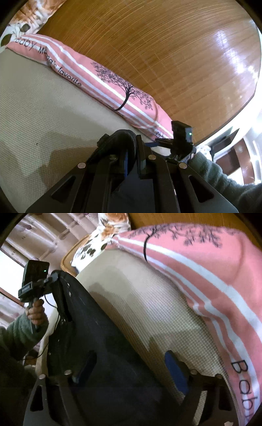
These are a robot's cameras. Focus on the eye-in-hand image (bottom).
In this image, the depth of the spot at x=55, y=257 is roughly 24.0 in.
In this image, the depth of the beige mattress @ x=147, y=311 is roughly 5.7 in.
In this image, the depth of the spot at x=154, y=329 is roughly 5.1 in.
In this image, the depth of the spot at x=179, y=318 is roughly 4.6 in.
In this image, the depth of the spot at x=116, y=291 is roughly 7.8 in.
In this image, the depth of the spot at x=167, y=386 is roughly 3.7 in.
